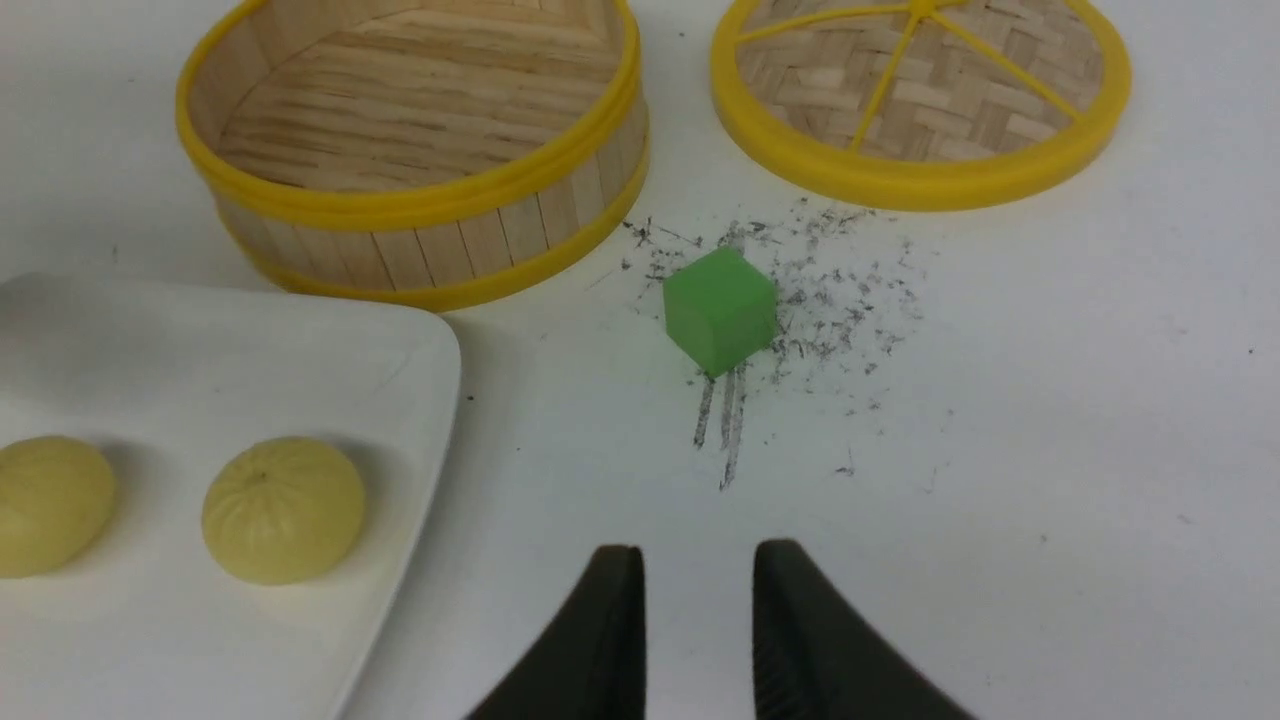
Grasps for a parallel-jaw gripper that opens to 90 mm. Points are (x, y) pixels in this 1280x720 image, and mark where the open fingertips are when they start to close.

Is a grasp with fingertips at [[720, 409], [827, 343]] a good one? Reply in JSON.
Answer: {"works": false, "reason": "misses"}

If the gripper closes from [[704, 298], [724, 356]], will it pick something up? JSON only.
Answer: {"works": false, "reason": "too_narrow"}

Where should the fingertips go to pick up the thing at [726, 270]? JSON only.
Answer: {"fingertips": [[624, 354], [802, 290]]}

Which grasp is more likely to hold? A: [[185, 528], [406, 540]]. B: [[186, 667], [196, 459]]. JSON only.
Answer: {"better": "A", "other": "slips"}

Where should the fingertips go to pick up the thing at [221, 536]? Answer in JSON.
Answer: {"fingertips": [[199, 594], [388, 466]]}

